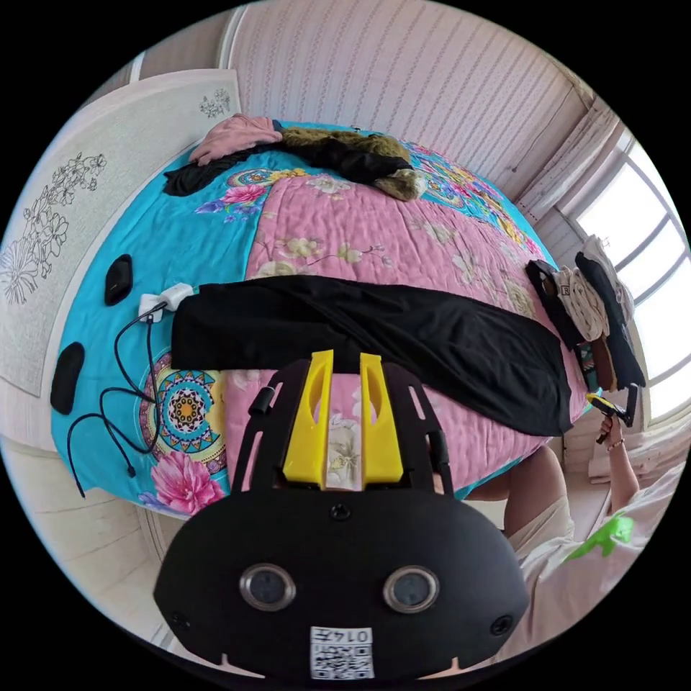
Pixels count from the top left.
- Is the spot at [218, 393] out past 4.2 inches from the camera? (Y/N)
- Y
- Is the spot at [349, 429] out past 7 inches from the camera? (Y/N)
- Y
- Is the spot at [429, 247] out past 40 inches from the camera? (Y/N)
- N
